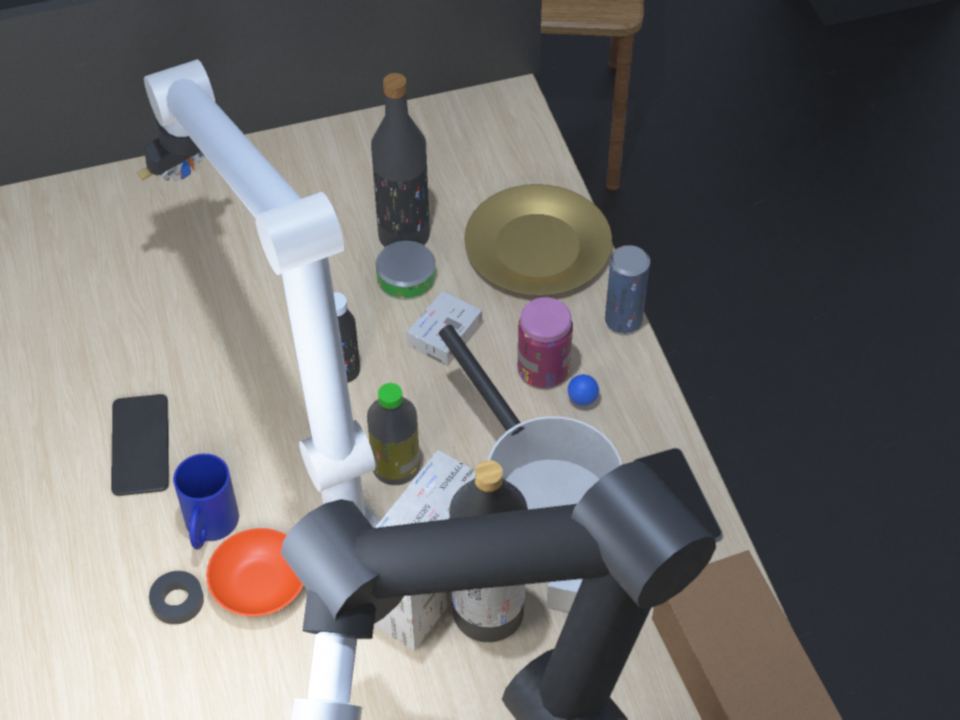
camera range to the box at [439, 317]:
2.21 m
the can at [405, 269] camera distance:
2.26 m
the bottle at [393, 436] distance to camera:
2.00 m
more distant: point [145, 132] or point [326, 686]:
Point [145, 132]
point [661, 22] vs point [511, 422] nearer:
Point [511, 422]
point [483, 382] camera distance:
2.05 m
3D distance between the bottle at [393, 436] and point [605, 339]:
0.39 m
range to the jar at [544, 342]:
2.10 m
